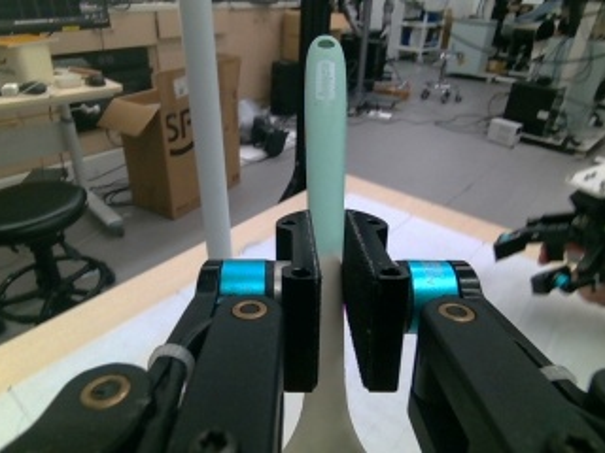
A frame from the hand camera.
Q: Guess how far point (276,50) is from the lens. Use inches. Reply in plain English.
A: The range from the camera to point (276,50) is 140.8 inches.
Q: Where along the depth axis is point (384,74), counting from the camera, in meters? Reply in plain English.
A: From the lens, point (384,74) is about 4.709 meters away.
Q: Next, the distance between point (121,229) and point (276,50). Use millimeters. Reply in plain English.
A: The vector from point (121,229) to point (276,50) has a length of 2448 millimeters.
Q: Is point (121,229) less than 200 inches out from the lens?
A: yes
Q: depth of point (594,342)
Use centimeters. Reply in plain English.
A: Point (594,342) has a depth from the camera of 48.6 centimeters.
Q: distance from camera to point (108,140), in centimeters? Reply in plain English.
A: The z-distance from the camera to point (108,140) is 264.3 centimeters.
